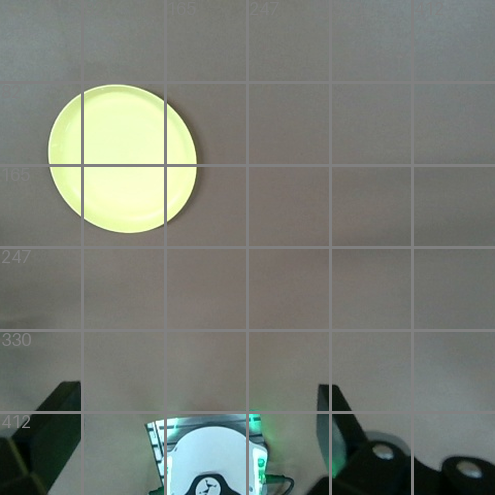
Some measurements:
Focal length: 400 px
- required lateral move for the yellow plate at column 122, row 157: Left.
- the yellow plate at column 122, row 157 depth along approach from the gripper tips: 36.3 centimetres.
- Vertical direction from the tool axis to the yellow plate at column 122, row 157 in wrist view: Up.
